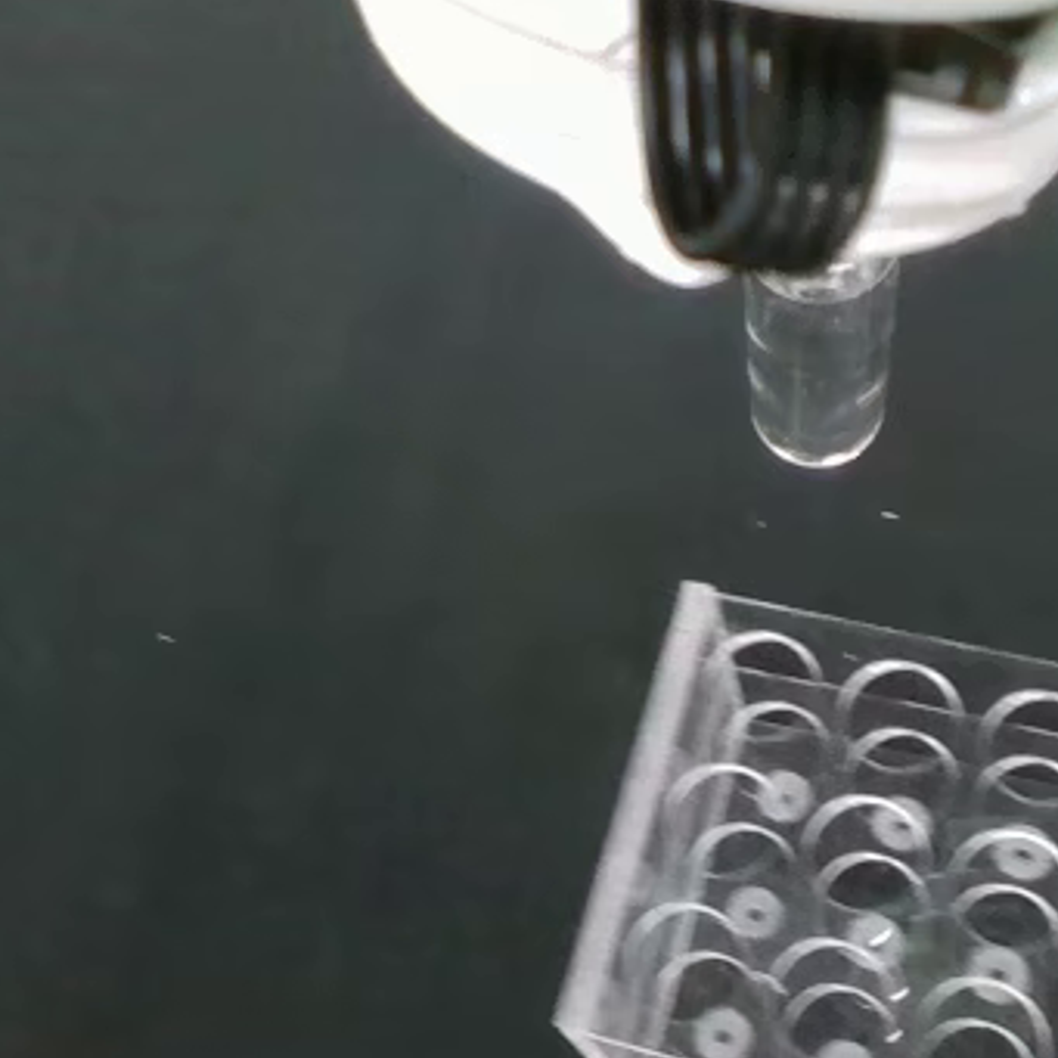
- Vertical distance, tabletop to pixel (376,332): 0.000 metres
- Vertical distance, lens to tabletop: 0.375 metres
